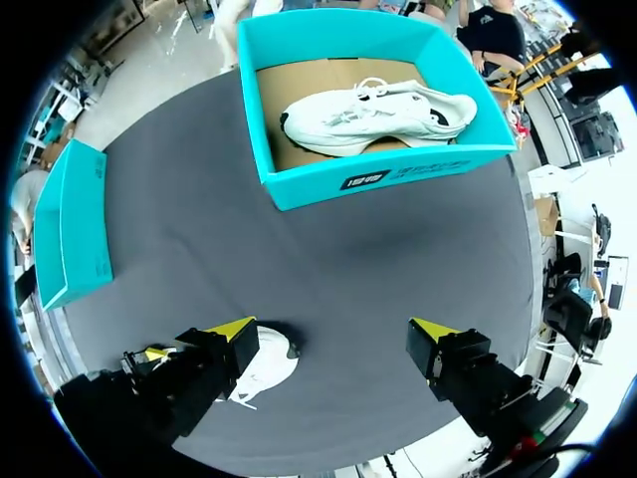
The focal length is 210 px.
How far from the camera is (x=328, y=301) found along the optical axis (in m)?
0.31

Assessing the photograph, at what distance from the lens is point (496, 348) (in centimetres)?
37.6

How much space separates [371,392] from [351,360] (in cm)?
9.6

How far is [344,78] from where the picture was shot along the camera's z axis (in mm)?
300

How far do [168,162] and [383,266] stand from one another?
414mm

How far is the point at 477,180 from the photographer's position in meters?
0.35

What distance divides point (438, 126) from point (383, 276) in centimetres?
24.4

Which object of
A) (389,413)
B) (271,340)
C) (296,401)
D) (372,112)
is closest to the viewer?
(372,112)

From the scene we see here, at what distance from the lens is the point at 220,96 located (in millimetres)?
271

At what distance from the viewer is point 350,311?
313mm

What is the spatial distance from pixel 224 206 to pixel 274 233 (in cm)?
9.0

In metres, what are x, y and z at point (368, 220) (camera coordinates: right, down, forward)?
(0.053, -0.037, 0.315)

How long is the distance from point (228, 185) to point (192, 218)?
0.08 meters

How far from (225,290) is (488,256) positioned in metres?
0.50

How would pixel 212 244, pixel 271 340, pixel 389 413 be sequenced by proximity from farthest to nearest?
pixel 389 413
pixel 212 244
pixel 271 340

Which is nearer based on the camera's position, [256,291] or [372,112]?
[372,112]

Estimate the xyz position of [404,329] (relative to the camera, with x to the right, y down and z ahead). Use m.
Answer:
(0.122, 0.146, 0.328)

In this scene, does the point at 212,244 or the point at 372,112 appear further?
the point at 212,244

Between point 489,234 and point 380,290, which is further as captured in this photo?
point 489,234

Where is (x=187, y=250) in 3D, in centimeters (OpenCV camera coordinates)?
(-23.2, 0.9, 27.2)

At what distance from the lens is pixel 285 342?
0.25 m

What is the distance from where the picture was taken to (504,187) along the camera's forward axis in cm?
36.8

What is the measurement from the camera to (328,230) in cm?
30.6
